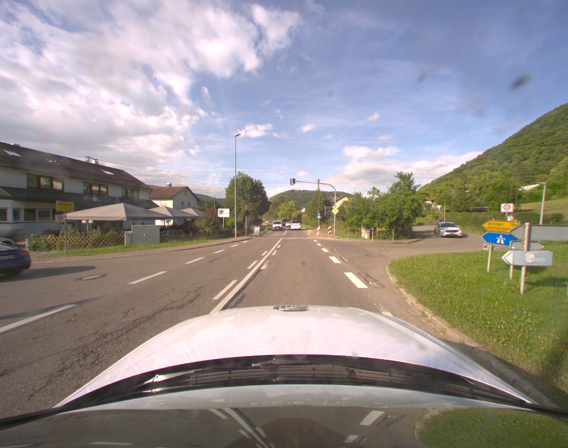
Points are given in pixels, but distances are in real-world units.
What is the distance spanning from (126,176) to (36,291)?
35159 mm

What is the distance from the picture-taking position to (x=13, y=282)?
7076mm

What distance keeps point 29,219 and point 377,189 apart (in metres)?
36.8

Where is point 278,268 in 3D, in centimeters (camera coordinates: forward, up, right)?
(723, -148, -18)

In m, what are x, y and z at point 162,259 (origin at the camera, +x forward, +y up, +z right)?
(10.64, -1.69, -5.90)

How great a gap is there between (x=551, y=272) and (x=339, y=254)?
6.88 metres

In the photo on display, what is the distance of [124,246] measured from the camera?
52.7 feet

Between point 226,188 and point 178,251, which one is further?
point 226,188

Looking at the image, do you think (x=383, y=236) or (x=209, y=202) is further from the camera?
(x=209, y=202)

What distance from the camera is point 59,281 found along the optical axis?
22.4 feet

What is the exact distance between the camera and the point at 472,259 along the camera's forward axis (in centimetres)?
860

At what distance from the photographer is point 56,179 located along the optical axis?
24.6m

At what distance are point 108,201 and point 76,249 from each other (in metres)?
15.6

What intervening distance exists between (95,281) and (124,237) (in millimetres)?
12704

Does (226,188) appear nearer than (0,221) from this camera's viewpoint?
No

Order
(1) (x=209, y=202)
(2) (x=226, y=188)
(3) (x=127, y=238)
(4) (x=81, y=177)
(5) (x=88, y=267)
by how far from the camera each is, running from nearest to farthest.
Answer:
(5) (x=88, y=267) → (3) (x=127, y=238) → (4) (x=81, y=177) → (1) (x=209, y=202) → (2) (x=226, y=188)

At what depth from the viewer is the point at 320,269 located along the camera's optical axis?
6912 millimetres

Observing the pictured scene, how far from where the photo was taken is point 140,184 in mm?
34411

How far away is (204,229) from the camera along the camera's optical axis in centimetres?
2641

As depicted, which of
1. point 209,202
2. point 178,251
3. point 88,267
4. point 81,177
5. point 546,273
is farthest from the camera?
point 209,202

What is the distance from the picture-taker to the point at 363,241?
17845 millimetres

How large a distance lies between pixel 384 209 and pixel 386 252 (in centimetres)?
975

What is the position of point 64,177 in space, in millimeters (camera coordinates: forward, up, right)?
(23954, 5002, -23808)
